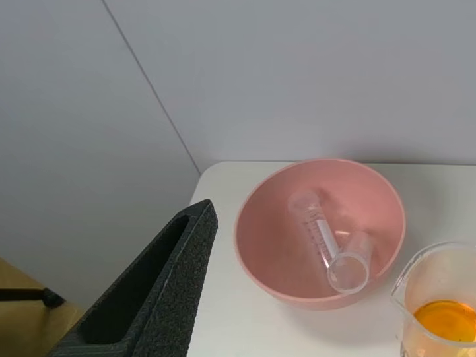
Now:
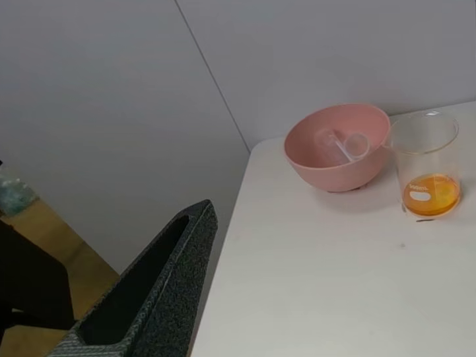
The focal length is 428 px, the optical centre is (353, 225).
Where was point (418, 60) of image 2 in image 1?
[460, 106]
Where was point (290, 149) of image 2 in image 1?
[245, 235]
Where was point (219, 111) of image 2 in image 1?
[155, 122]
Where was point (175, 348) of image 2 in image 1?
on the gripper
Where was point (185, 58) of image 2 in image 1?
[97, 46]
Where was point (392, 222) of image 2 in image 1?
out of view
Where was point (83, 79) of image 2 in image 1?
out of view
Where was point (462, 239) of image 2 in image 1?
out of view
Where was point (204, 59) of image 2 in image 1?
[129, 52]
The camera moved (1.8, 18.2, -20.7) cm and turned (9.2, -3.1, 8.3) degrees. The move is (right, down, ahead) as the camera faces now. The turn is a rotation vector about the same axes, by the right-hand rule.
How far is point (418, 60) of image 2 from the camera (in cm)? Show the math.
Same point in image 1: (460, 106)
Lens distortion: small
Corrected for the turn = (460, 106) rotated by (-9.2, 3.1, -8.3) degrees = (468, 161)
Disparity in y = 161 - 60 = 101 px
Pixels from centre = 161 - 225 = -64 px
Depth = (focal length × move down - pixels from centre × move ahead) / disparity = (428 × 18.2 - (-64) × (-20.7)) / 101 = (7789.6 - 1324.8) / 101 = 6464.8 / 101 = 64.0 cm
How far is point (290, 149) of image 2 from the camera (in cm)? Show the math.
Same point in image 1: (245, 235)
Lens distortion: small
Corrected for the turn = (245, 235) rotated by (-9.2, 3.1, -8.3) degrees = (275, 318)
Disparity in y = 318 - 149 = 169 px
Pixels from centre = 318 - 225 = 93 px
Depth = (focal length × move down - pixels from centre × move ahead) / disparity = (428 × 18.2 - 93 × (-20.7)) / 169 = (7789.6 - (-1925.1)) / 169 = 9714.7 / 169 = 57.5 cm
